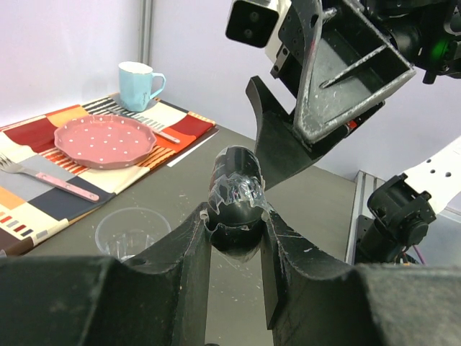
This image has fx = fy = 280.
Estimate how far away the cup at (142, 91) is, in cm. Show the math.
Physical size: about 12.2 cm
Edges: (142, 63), (142, 111)
Size in pixels = 111 - 63 = 48 px
Depth = focal length * physical size / size in pixels = 280 * 12.2 / 48 = 71.2 cm
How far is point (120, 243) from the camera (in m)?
0.367
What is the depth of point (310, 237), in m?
0.517
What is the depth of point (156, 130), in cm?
69.6
